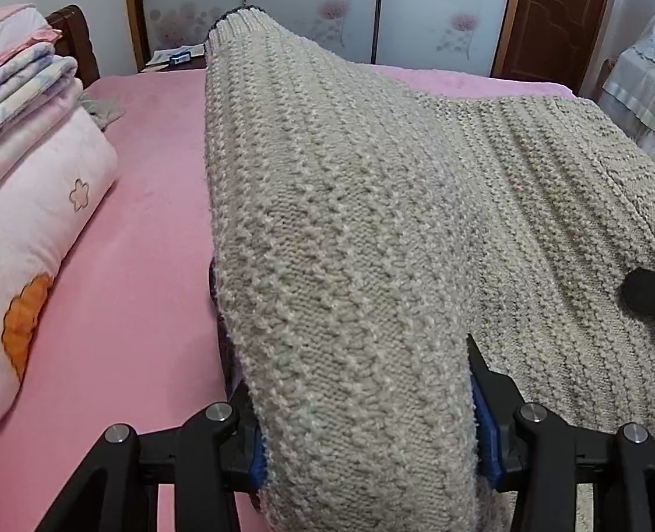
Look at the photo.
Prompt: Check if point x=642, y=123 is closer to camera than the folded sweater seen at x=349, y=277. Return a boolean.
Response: false

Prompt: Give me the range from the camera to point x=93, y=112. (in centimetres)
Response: 88.9

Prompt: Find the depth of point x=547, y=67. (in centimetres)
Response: 211.1

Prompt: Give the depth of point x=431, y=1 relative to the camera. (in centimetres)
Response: 142.2

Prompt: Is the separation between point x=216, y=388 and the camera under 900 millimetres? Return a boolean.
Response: true

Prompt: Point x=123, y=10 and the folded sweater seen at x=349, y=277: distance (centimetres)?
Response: 217.2

